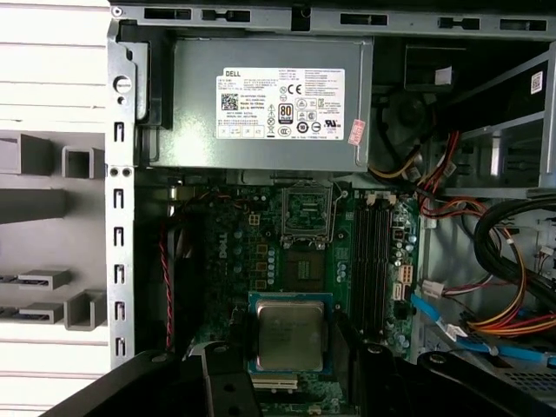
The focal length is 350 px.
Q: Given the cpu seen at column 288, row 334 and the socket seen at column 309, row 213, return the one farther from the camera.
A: socket
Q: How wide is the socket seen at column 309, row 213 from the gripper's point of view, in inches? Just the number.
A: 2.0
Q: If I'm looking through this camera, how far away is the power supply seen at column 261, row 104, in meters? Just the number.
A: 0.208
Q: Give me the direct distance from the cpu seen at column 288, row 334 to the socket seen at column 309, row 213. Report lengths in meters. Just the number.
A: 0.210
